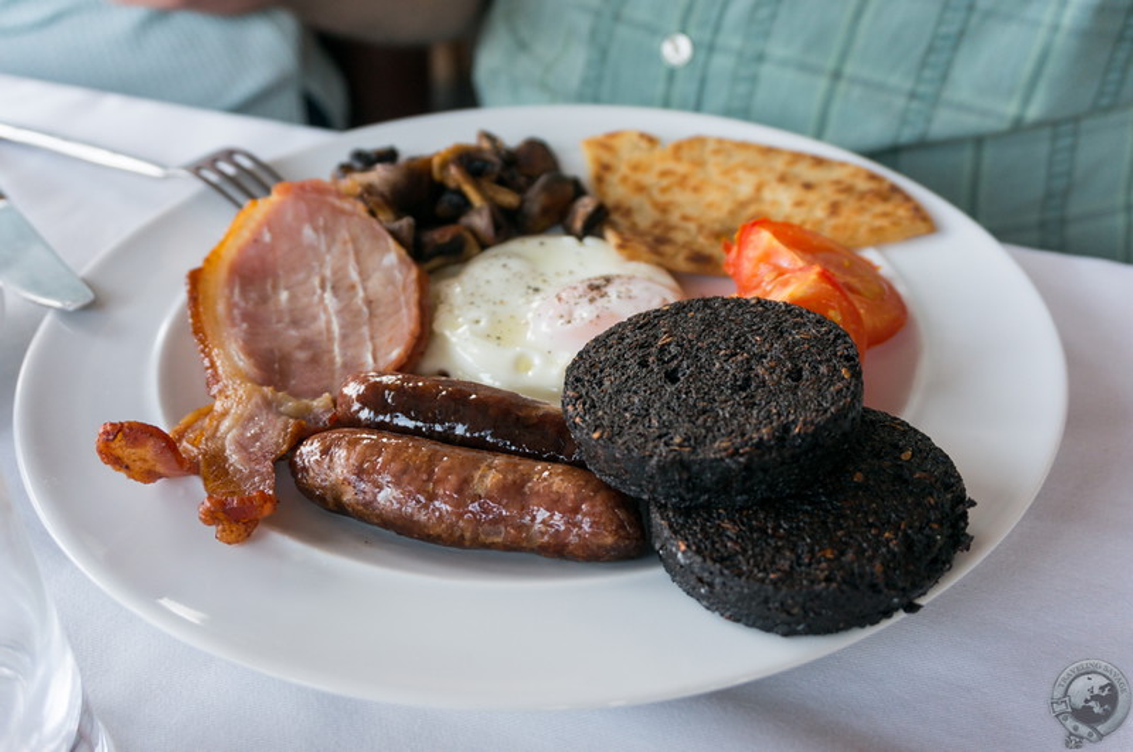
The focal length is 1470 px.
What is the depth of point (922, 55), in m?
0.588
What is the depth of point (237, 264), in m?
0.492
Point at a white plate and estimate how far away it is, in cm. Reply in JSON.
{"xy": [475, 595], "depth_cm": 37.0}
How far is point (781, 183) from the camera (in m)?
0.538
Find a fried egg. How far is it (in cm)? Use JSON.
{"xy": [534, 309], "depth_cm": 49.1}
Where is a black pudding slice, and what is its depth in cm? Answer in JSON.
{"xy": [826, 538], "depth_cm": 34.5}
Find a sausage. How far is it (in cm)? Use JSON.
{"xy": [466, 496], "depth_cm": 38.1}
